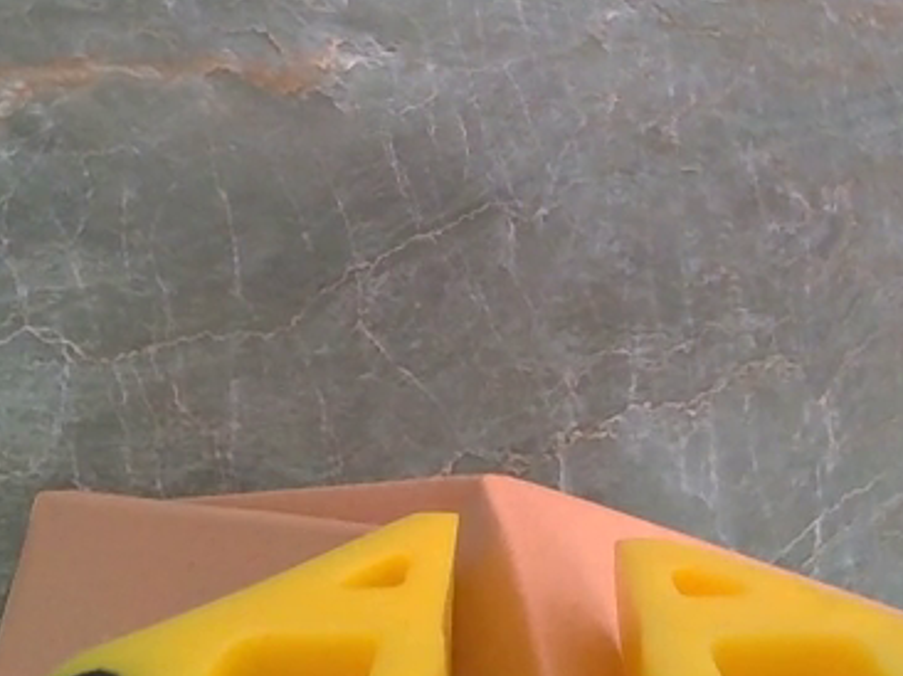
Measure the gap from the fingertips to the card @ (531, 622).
Around 9 mm
